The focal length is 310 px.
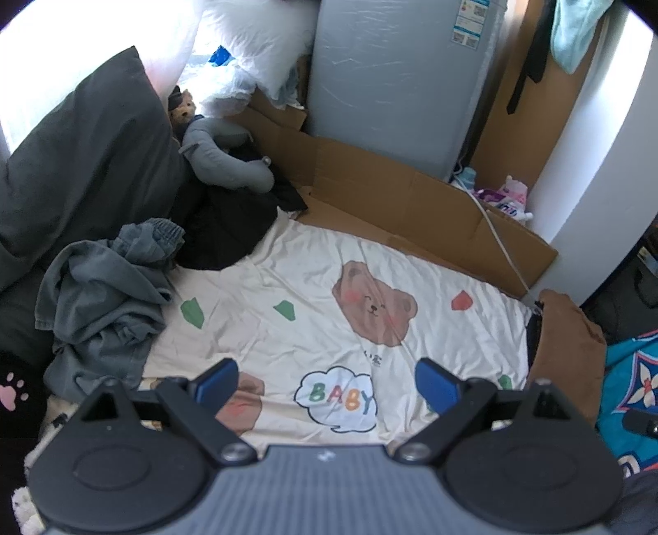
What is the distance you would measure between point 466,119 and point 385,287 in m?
0.490

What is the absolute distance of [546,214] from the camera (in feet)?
2.308

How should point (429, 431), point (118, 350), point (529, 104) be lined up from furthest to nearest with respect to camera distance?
point (529, 104) → point (118, 350) → point (429, 431)

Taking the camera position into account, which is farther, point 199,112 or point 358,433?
point 199,112

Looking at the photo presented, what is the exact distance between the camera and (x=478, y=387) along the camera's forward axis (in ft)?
0.283

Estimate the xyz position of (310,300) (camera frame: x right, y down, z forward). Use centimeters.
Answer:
(-4.0, 3.2, 68.0)

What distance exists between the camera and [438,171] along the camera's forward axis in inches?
29.77

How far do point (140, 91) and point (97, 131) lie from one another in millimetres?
153

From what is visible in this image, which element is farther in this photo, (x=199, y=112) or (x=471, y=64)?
(x=199, y=112)

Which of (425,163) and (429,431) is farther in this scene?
(425,163)

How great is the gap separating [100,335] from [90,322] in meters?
0.034

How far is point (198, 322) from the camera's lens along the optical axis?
598 millimetres

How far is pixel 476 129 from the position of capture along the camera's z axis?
2.678ft

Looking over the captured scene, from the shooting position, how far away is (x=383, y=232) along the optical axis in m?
0.886

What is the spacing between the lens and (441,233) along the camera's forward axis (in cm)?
79.9

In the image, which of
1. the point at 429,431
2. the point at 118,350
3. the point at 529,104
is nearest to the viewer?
the point at 429,431

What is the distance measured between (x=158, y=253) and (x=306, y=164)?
525mm

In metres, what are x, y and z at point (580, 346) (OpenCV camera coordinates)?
(0.637, 0.152, 0.564)

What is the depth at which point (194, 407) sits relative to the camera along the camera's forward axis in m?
0.075

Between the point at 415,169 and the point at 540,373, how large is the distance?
1.929 feet

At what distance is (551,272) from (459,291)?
0.289m

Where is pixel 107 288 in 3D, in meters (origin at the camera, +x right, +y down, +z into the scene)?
(-0.423, 0.004, 0.471)

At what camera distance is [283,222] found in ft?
2.594
